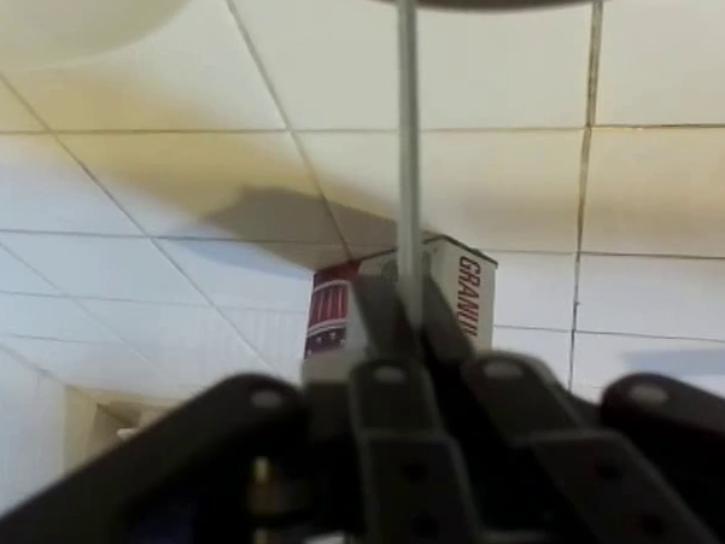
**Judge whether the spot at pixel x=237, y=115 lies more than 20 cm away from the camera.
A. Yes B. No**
A.

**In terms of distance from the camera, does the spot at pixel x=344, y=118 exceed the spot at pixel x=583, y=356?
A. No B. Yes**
A.

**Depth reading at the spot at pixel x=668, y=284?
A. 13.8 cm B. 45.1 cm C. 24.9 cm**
B.

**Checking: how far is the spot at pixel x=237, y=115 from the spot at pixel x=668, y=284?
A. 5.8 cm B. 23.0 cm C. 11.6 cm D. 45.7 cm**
B.

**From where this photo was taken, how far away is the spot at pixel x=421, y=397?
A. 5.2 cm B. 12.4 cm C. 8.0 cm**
B.

